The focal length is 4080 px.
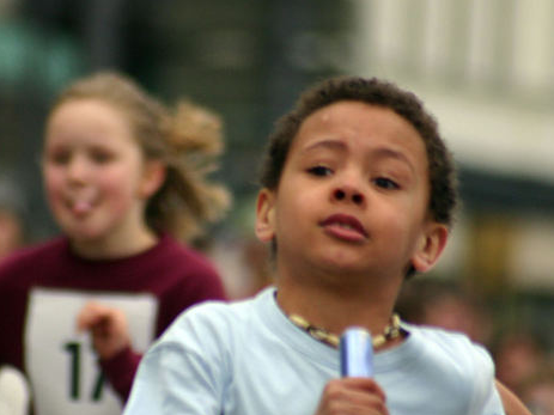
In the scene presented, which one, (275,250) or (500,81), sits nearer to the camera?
(275,250)

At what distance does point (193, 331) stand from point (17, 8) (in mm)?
45018

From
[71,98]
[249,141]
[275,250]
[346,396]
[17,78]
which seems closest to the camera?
[346,396]

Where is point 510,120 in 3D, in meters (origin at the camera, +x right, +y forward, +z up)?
(4.49, 78.49, 1.68)

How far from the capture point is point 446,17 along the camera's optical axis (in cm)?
7787

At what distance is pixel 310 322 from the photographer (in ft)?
21.4

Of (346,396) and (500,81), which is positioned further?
(500,81)

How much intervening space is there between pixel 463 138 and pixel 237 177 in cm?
2836

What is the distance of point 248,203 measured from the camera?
163 feet

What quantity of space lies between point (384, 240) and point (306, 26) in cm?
5647

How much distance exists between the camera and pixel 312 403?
20.8 feet

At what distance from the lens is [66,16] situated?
1959 inches

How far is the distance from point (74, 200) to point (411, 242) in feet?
10.1

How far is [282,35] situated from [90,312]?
4140cm

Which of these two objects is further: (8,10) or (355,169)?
(8,10)

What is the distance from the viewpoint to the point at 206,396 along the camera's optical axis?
20.6ft

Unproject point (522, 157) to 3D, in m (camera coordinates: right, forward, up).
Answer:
(4.67, 77.61, 0.96)

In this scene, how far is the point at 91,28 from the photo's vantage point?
30.7 m

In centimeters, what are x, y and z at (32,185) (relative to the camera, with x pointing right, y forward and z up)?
(-226, 3777, 20)

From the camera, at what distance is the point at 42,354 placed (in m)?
9.49

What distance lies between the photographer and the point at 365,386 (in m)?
5.64

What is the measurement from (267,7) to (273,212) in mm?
58746

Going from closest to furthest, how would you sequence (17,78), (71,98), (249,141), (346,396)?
(346,396) → (71,98) → (17,78) → (249,141)
